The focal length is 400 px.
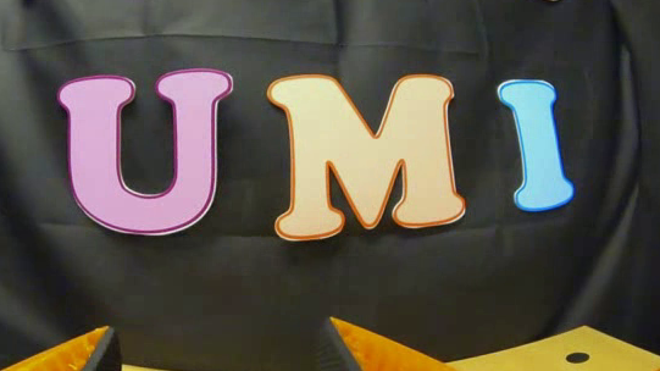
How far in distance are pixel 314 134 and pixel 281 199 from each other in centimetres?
13.1

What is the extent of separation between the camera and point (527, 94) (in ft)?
2.343

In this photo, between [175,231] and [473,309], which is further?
[473,309]

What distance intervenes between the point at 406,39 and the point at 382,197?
34.2 cm

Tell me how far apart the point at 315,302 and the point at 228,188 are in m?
0.266

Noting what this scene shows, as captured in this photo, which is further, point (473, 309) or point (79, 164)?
point (473, 309)

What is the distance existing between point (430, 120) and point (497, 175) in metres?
0.180

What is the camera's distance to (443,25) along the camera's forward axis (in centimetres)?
71.9

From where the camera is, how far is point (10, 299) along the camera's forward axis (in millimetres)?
514

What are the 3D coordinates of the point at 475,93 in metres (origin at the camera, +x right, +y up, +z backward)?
(0.292, 0.191, -0.707)

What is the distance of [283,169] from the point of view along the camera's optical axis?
0.629m

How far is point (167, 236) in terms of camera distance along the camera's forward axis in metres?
0.593

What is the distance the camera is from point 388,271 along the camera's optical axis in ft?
2.185

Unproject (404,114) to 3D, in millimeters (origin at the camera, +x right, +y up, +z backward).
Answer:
(135, 137, -668)

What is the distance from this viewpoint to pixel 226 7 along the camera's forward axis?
63.6 centimetres

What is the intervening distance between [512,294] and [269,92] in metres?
0.641

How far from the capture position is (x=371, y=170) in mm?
656

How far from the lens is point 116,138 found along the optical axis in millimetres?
568

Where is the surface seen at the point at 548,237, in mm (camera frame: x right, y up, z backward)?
(463, -126, -716)

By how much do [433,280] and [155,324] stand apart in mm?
499
